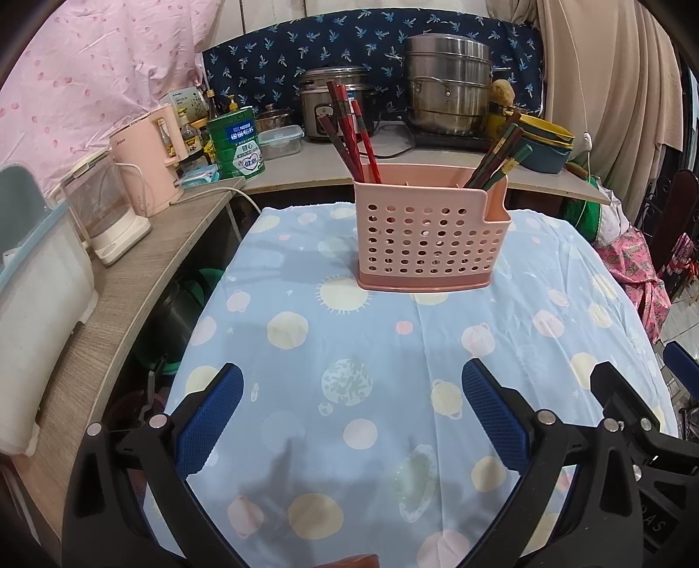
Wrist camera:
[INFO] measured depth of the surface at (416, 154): 66.8 centimetres
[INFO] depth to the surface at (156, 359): 48.6 centimetres
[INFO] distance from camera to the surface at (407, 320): 30.3 centimetres
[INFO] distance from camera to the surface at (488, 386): 8.0 centimetres
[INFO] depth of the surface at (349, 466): 19.5 centimetres
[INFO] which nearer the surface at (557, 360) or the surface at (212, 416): the surface at (212, 416)
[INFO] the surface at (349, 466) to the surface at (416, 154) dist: 72.6 centimetres
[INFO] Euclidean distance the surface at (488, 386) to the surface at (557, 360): 25.7 centimetres
